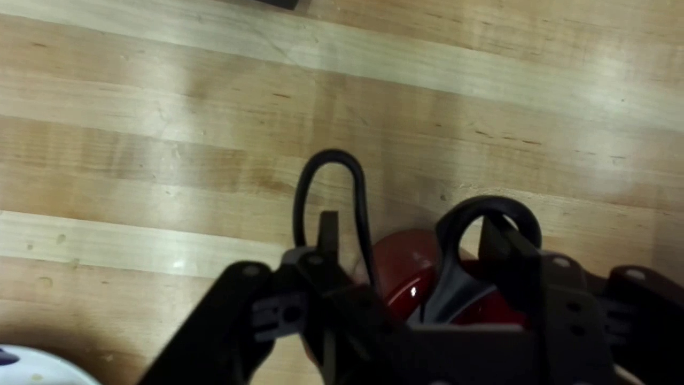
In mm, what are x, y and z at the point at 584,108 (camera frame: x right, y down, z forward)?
(152, -53, 245)

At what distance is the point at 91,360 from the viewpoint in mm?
236

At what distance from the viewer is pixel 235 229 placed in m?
0.23

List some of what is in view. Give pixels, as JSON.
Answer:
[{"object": "mug", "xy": [409, 256]}]

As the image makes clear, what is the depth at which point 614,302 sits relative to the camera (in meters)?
0.11

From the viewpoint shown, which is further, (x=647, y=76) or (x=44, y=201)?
(x=647, y=76)

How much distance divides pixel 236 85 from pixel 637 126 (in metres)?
0.25

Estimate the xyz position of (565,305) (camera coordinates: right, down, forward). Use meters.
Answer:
(0.053, 0.027, 0.094)

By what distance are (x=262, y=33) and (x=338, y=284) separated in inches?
6.55

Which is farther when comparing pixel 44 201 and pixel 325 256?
pixel 44 201

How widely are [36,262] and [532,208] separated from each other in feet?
0.98

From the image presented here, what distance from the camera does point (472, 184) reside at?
0.802ft

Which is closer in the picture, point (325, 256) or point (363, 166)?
point (325, 256)

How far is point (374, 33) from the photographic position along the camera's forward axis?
225 mm

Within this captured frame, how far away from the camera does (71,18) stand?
0.21 metres

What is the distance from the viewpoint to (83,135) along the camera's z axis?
0.22m

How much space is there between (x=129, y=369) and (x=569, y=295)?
24.9cm

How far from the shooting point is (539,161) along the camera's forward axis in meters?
0.25
